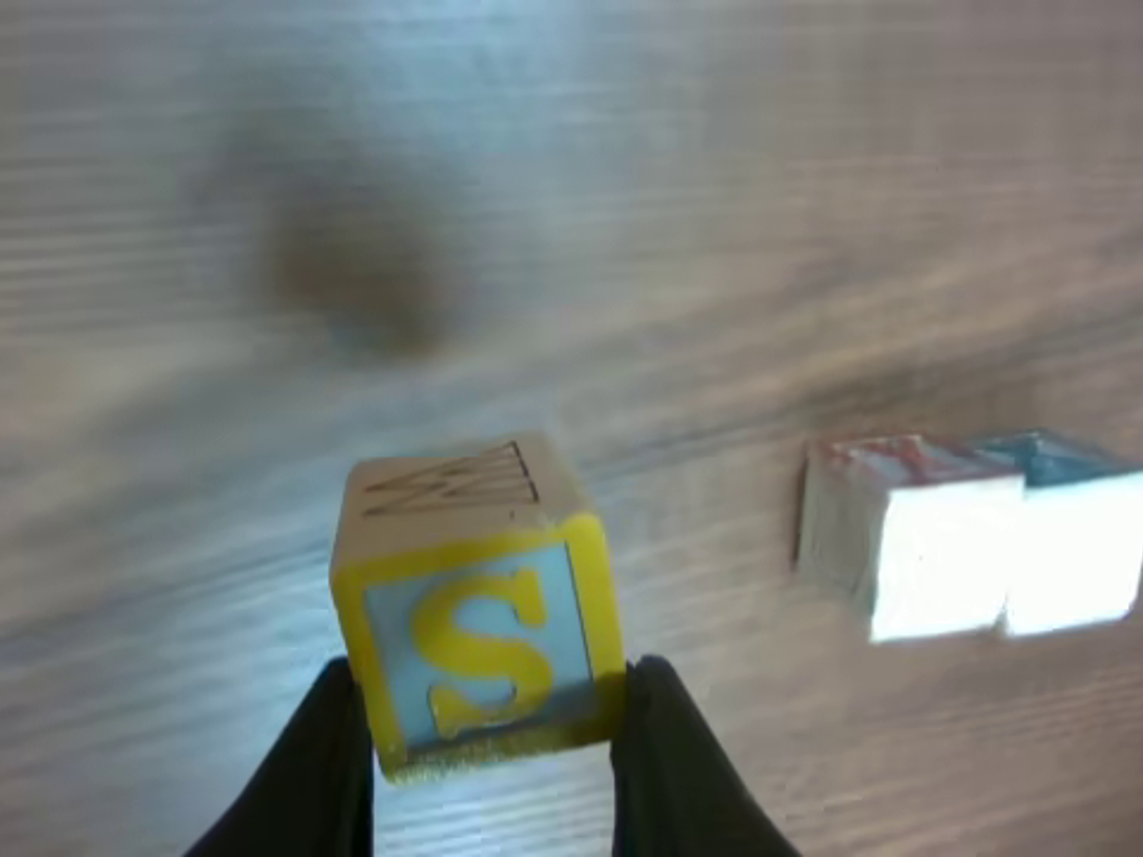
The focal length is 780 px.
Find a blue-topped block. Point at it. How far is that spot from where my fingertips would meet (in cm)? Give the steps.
Where the fingertips would meet: pixel (476, 704), depth ≈ 9.5 cm
Blue-topped block: pixel (1091, 489), depth ≈ 15.0 cm
Forward = object depth - fingertip depth = 15.0 - 9.5 = 5.5 cm
Right of the fingertips ≈ 12.0 cm
Down from the fingertips ≈ -2.2 cm
Total distance = sqrt(forward^2 + right^2 + down^2) = sqrt(5.5^2 + 12.0^2 + (-2.2)^2) = 13.4 cm
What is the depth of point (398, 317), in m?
0.15
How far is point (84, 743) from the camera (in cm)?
16.4
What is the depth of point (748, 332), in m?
0.16
